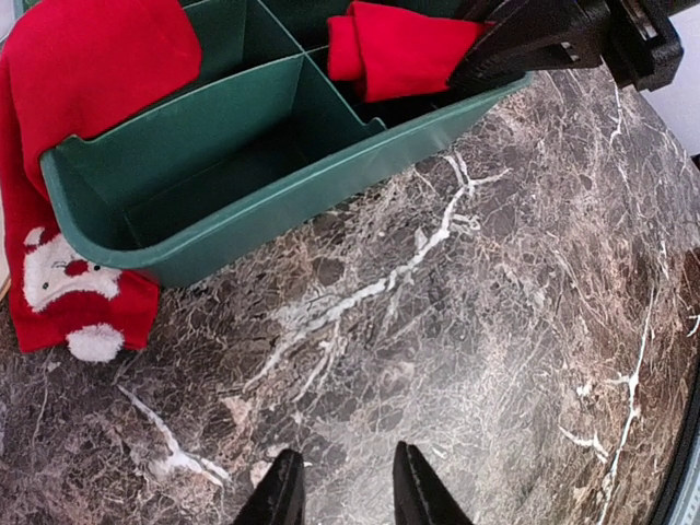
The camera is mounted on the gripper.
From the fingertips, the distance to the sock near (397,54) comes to 14.8 cm.
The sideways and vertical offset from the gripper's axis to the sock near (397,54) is 2.1 cm right and 10.8 cm up.
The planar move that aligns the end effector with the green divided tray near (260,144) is 4.8 cm left and 6.4 cm up.
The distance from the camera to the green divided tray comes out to 20.3 cm.
